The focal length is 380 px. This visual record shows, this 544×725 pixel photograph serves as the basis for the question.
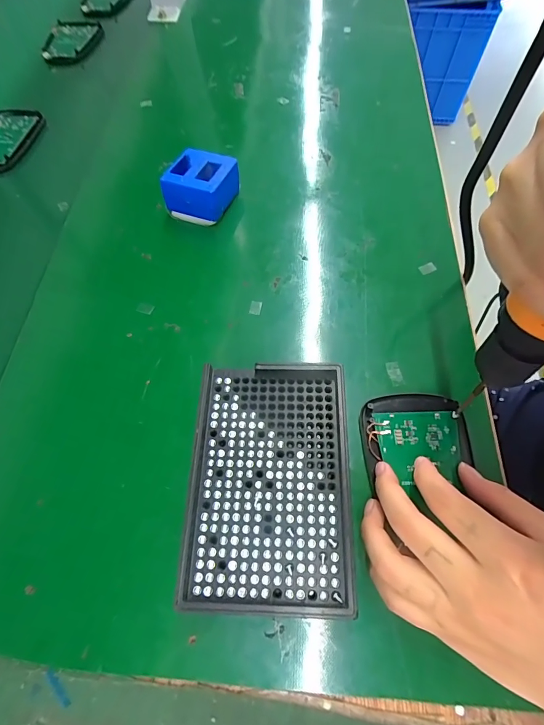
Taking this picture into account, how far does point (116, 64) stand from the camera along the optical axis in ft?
1.65

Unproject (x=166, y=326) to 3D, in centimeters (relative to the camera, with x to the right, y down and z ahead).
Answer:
(-8.0, -2.7, 28.9)

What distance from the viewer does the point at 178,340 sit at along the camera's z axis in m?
0.28

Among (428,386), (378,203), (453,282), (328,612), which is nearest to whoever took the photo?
(328,612)

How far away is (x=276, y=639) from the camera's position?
7.84 inches

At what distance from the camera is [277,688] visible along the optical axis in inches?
7.44

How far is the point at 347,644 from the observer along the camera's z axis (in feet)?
0.65

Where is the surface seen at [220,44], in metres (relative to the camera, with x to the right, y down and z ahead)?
(-0.065, -0.401, 0.478)

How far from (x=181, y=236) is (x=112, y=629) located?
0.938 ft

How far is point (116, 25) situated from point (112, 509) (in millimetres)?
637

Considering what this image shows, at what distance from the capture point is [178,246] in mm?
328

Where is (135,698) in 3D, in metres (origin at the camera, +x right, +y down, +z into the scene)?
(-0.068, 0.168, 0.190)

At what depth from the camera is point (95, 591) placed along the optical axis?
21.0 cm

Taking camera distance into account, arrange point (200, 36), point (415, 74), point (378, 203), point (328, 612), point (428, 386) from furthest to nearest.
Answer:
point (200, 36)
point (415, 74)
point (378, 203)
point (428, 386)
point (328, 612)

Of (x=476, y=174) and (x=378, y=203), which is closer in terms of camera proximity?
(x=476, y=174)

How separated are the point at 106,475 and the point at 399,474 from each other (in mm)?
183

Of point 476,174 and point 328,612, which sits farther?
point 476,174

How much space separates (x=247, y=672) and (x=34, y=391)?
0.733 ft

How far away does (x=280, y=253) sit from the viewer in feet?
1.03

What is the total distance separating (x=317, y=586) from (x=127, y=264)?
10.89 inches

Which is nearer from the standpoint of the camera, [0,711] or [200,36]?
[0,711]

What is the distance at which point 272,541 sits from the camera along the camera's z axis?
20.6 cm

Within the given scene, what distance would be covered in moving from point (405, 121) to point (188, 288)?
284 millimetres
